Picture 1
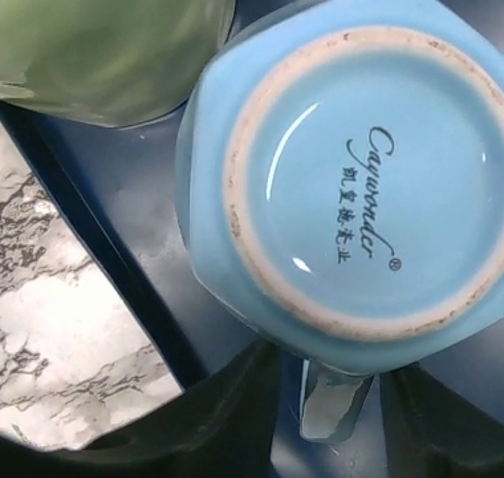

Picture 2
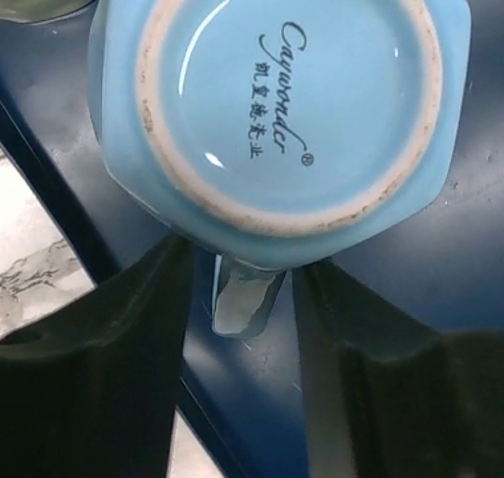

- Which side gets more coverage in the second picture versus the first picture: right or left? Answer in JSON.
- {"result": "right"}
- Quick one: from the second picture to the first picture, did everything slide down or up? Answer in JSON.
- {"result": "down"}
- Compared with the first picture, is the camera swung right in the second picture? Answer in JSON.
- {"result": "yes"}
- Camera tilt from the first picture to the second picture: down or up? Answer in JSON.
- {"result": "down"}
